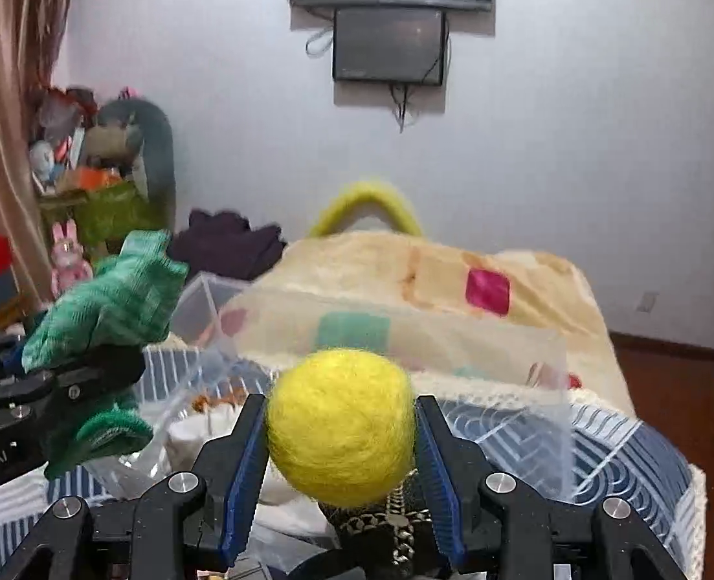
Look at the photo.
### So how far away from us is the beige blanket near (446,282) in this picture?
I'd estimate 0.727 meters.

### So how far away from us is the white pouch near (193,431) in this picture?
I'd estimate 0.207 meters.

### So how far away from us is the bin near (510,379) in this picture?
I'd estimate 0.249 meters.

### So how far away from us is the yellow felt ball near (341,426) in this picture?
I'd estimate 0.102 meters.

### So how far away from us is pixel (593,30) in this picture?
I'd estimate 1.054 meters.

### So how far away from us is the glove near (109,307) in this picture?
I'd estimate 0.127 meters.

